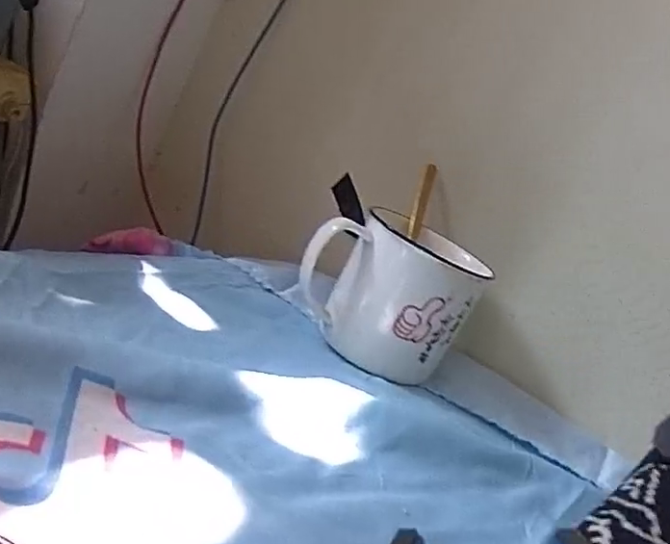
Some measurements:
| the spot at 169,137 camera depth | 61.0 centimeters. |
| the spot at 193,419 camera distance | 29.1 centimeters. |
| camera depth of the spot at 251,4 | 57.6 centimeters. |
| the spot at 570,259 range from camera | 47.4 centimeters. |
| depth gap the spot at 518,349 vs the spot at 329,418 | 15.9 centimeters. |
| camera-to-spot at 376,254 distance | 42.9 centimeters. |
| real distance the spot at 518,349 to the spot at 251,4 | 35.6 centimeters. |
